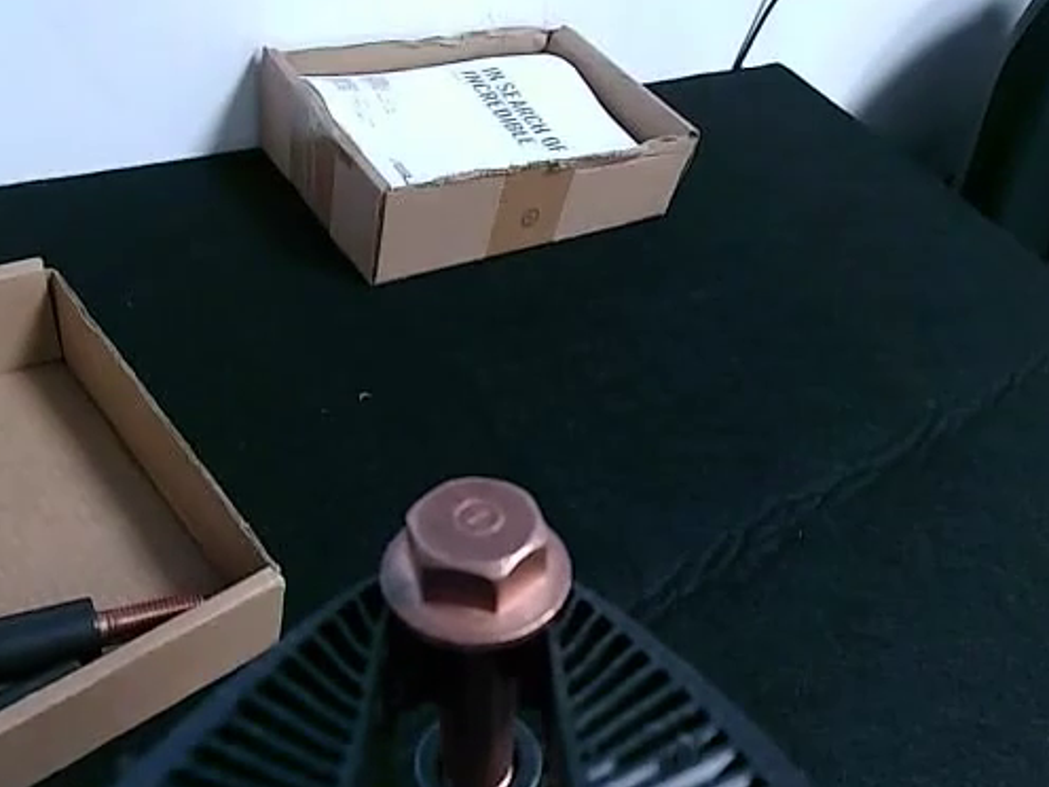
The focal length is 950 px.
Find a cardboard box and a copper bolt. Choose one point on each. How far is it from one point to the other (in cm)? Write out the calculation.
Cardboard box: pixel (409, 229), depth: about 40.4 cm
Copper bolt: pixel (474, 568), depth: about 10.2 cm
Offset in the image plane: about 11.9 cm
Depth offset = 40.4 - 10.2 = 30.2 cm
Total distance = sqrt(offset in the image plane^2 + depth offset^2) = sqrt(11.9^2 + 30.2^2) = 32.5 cm
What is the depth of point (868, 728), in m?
0.330
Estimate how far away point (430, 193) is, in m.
0.397
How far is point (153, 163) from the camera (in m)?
0.442
